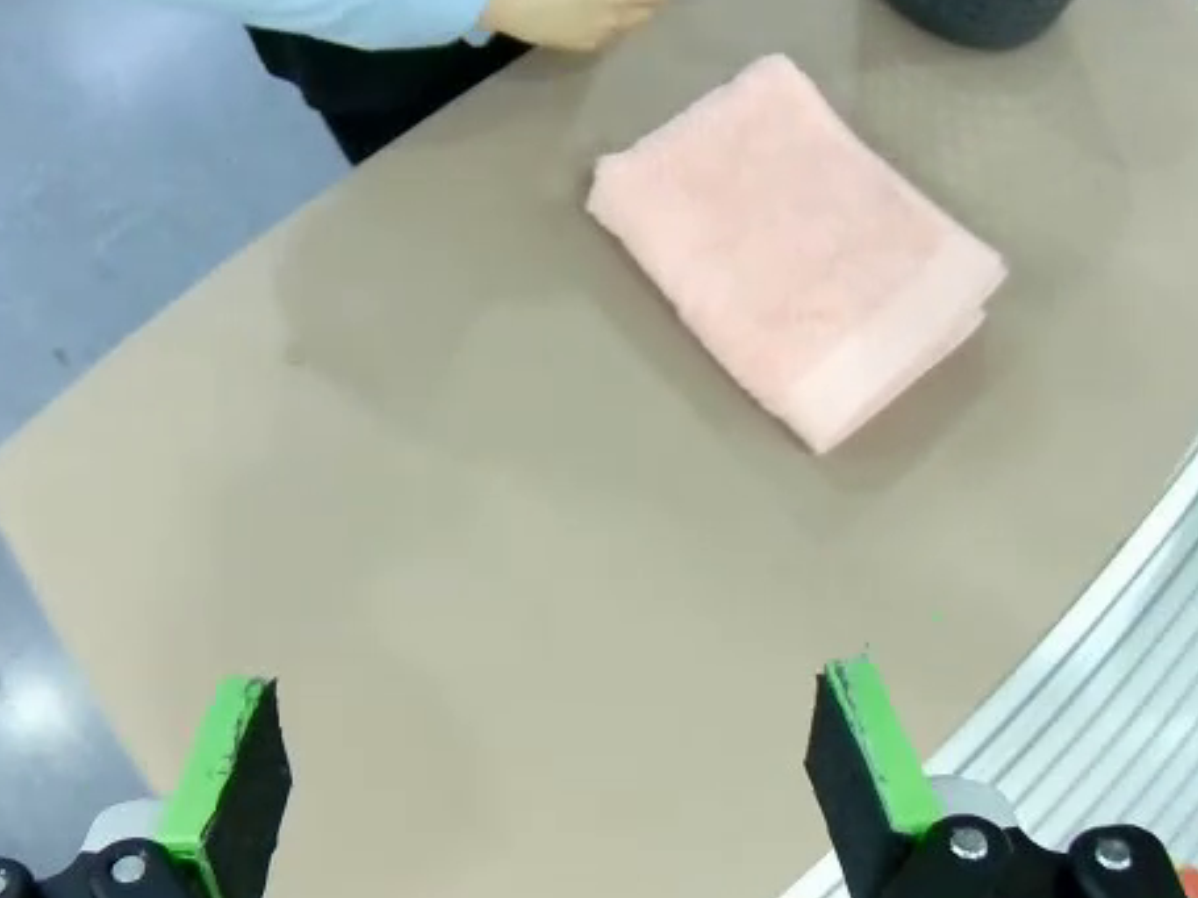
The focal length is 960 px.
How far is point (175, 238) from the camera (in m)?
1.73
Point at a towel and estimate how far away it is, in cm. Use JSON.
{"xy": [796, 248], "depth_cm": 61.9}
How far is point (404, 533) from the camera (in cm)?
62.5
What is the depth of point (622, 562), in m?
0.61
